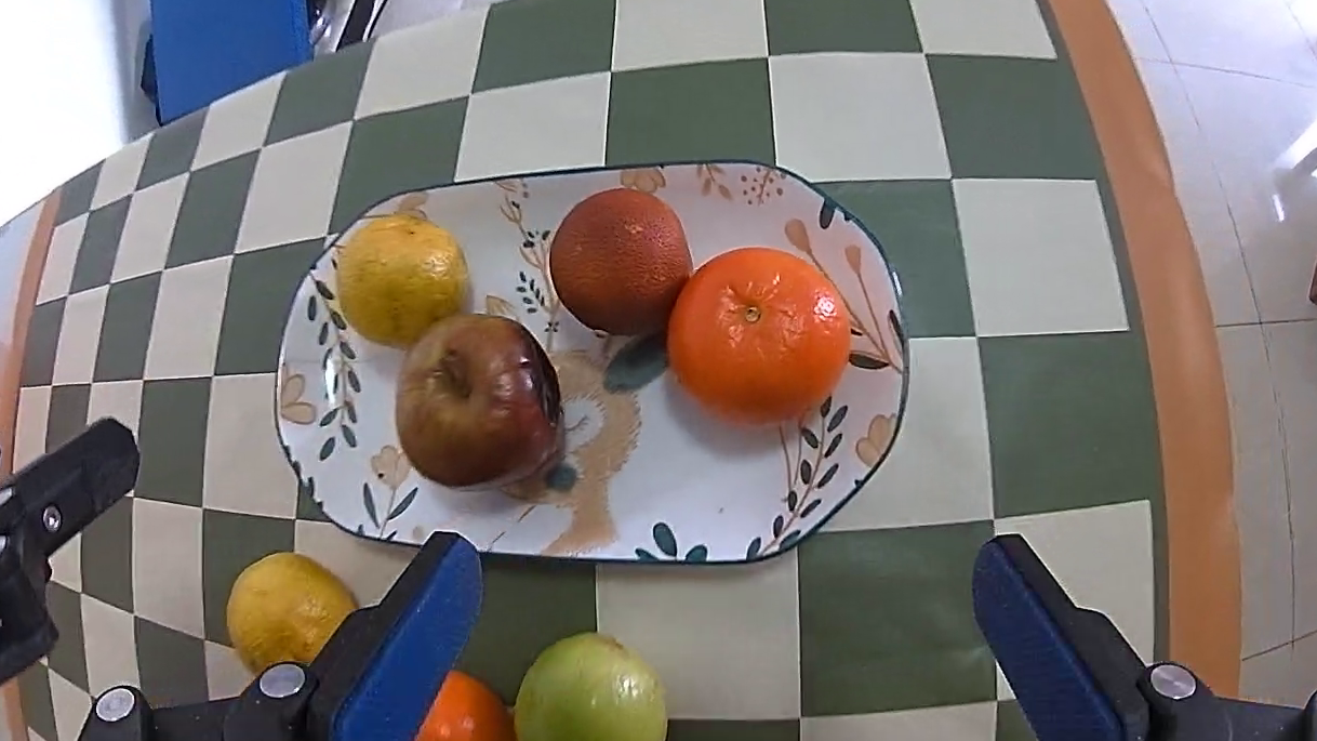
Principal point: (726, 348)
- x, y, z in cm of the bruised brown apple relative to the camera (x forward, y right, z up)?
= [20.9, -8.0, -1.1]
